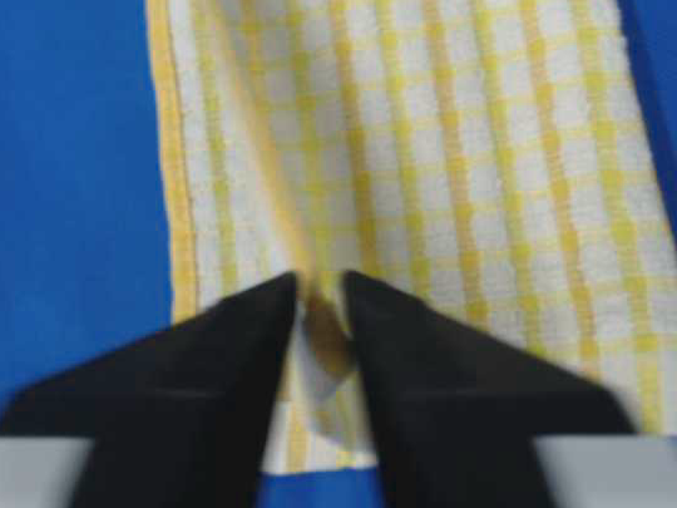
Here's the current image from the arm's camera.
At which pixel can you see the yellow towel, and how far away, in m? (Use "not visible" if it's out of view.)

x=461, y=139, 0.215 metres

